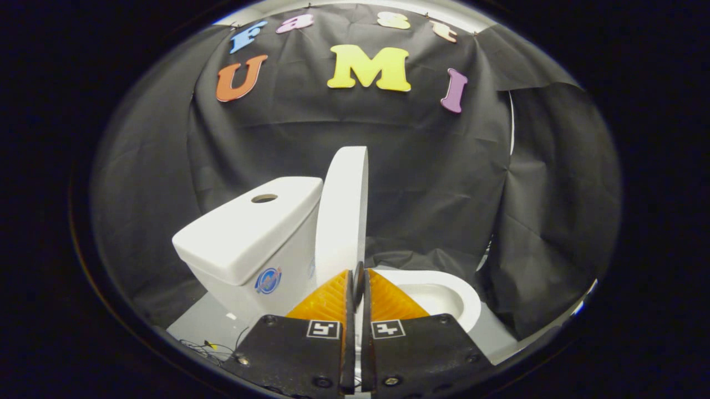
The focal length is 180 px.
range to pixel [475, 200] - 880 mm
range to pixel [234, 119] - 656 mm
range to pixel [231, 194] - 830 mm
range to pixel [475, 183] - 847 mm
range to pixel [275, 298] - 180 mm
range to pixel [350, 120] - 737 mm
